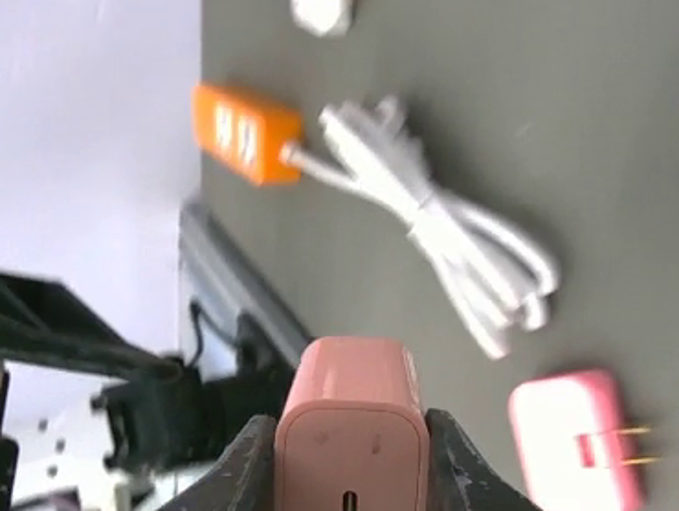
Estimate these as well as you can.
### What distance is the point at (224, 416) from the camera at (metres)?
0.575 metres.

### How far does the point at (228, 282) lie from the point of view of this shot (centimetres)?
71.2 centimetres.

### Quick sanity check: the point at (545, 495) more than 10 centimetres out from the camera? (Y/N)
Y.

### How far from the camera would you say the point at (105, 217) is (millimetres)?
817 millimetres.

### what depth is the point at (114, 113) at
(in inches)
30.4 inches.

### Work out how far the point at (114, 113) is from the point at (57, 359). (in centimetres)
61.3 centimetres.

